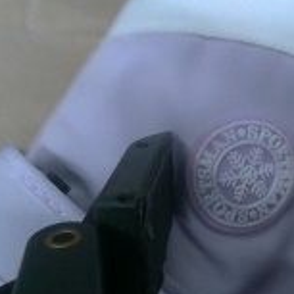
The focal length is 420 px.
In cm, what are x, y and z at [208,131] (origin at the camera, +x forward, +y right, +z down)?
(10.1, 1.5, -0.4)

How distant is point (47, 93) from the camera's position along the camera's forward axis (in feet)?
0.507

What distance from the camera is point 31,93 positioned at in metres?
0.155

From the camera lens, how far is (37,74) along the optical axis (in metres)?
0.158

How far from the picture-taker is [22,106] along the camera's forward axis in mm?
154

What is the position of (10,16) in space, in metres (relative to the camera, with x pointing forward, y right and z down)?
(0.168, -0.050, -0.049)

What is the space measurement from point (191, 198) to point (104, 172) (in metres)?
0.022

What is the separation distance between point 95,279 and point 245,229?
0.052 m

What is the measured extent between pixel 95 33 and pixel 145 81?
0.210 feet

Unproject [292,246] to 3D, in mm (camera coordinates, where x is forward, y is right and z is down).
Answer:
(100, 37, 25)

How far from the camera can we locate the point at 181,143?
10.3 centimetres

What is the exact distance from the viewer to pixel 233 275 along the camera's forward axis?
3.83 inches

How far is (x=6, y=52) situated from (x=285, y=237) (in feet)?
0.392

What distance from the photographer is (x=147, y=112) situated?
0.105 metres

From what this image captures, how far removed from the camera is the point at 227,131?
10.0 centimetres

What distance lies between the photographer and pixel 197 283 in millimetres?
97

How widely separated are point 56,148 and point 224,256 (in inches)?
1.86
